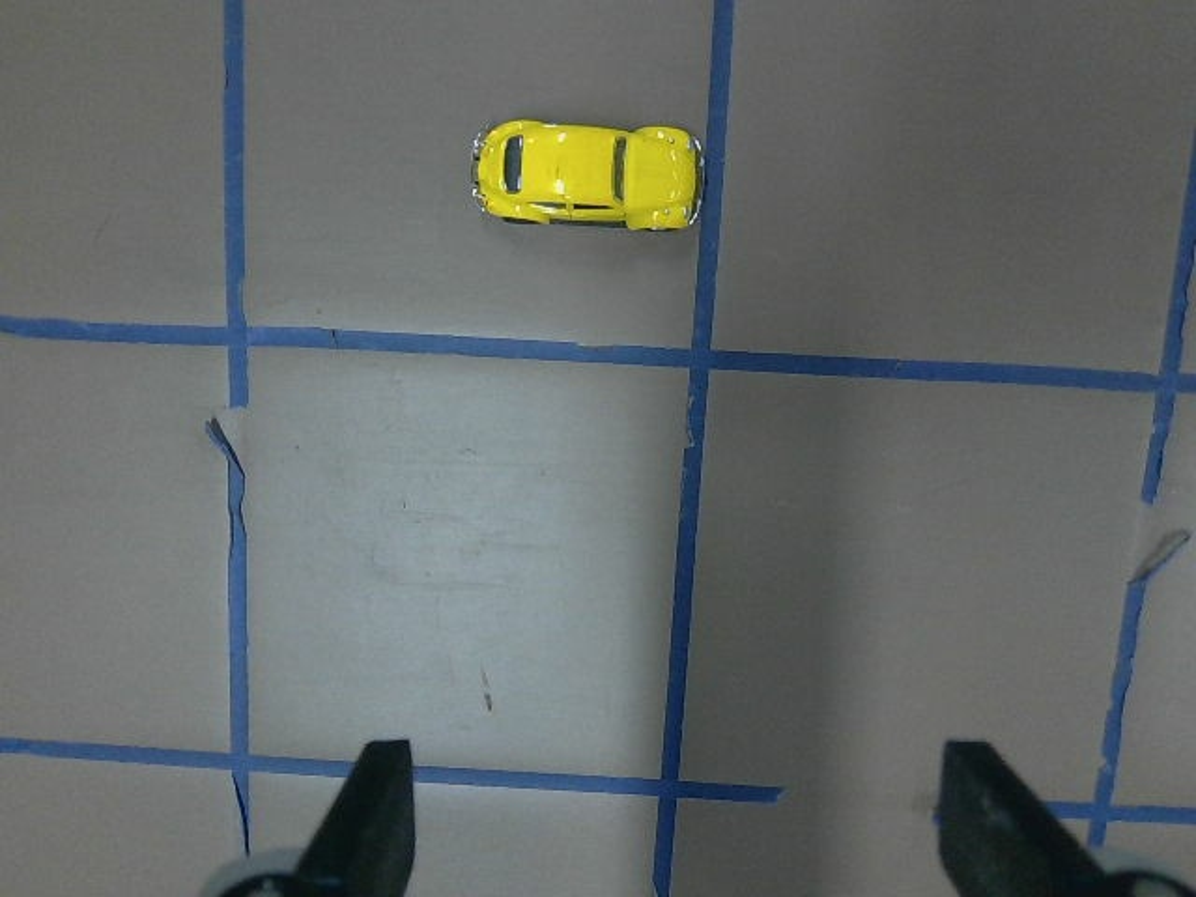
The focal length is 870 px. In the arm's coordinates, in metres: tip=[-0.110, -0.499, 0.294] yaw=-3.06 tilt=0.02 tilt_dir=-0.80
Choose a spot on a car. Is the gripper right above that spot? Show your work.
Car: at (542, 172)
Going straight down, the gripper lands at: (637, 502)
Gap right in the picture ≈ -0.043 m
Gap up in the picture ≈ 0.163 m
Picture right, in the arm's axes = (cos(yaw), sin(yaw)) = (cos(-3.06), sin(-3.06)) = (-0.997, -0.082)
Picture up, in the arm's axes = (-sin(yaw), cos(yaw)) = (0.082, -0.997)
Move = gap right × picture right + gap up × picture up = -0.043 × (-0.997, -0.082) + 0.163 × (0.082, -0.997) = (0.056, -0.159) m
Target = tip + move = (-0.110, -0.499) + (0.056, -0.159) = (-0.054, -0.658) m
Length of the move = √(0.056² + (-0.159)²) = 0.169 m
Lined up (within 0.02 m)? 0.169 ≥ 0.02, so no
